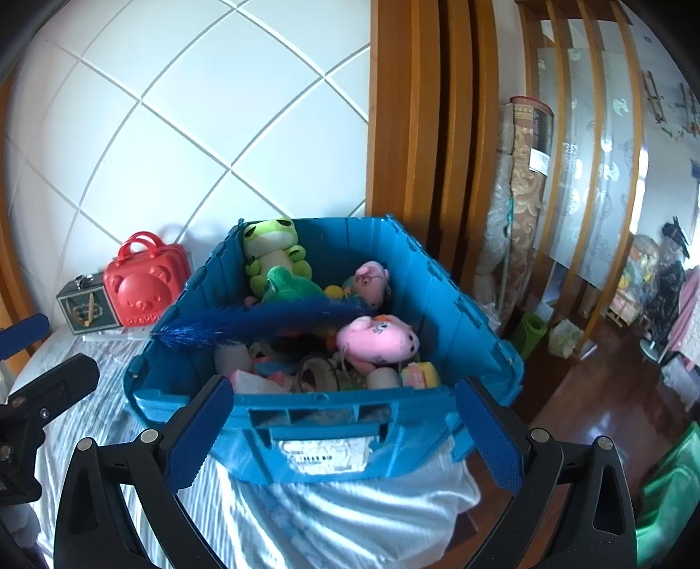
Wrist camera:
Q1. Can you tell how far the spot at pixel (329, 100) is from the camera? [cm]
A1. 45.6 cm

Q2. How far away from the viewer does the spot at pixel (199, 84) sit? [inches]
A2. 14.0 in

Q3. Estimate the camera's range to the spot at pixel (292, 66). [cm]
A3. 39.3 cm

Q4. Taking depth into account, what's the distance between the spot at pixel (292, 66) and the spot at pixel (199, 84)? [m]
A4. 0.193 m

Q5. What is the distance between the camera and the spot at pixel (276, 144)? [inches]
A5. 19.0 in

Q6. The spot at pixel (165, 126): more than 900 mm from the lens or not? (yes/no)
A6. no

